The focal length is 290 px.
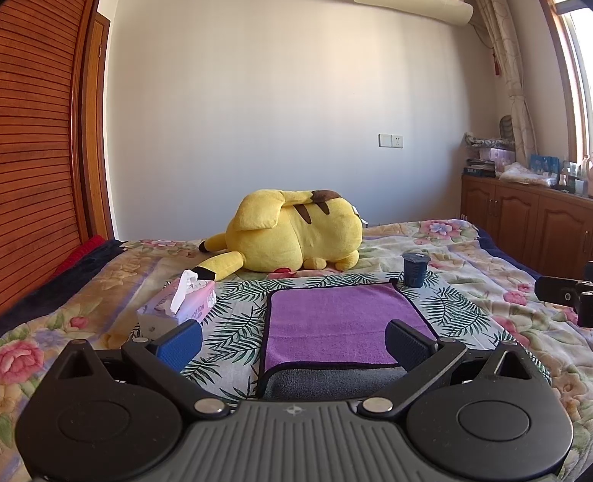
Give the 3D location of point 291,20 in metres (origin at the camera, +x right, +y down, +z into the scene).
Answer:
(-0.033, -1.422, 1.425)

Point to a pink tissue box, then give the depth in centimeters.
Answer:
(185, 306), 42.6 centimeters

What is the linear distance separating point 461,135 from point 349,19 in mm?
1108

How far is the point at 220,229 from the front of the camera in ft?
5.774

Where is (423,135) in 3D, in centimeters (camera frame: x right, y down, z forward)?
(84.1, -70.8, 167.4)

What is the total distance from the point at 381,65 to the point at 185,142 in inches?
52.84

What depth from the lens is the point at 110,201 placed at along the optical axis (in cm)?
160.6

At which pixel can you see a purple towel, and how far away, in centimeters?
(339,324), 45.9 centimeters

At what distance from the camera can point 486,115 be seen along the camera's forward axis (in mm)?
1632

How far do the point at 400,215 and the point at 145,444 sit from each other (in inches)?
75.36

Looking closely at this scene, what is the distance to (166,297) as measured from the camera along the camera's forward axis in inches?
17.26

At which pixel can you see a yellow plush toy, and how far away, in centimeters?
(293, 232), 74.8 centimeters

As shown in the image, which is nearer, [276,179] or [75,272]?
[75,272]

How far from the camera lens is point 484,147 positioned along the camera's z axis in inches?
59.50

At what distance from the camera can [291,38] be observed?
1462 millimetres

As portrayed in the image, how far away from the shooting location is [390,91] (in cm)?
159.1

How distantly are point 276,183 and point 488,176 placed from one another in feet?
4.477

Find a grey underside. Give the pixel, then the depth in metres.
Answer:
[331,385], 0.300 metres

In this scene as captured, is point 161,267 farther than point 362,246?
No

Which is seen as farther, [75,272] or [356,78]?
[356,78]

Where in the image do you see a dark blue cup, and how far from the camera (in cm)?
[414, 272], 58.2 cm

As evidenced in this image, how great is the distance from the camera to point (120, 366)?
0.242 ft
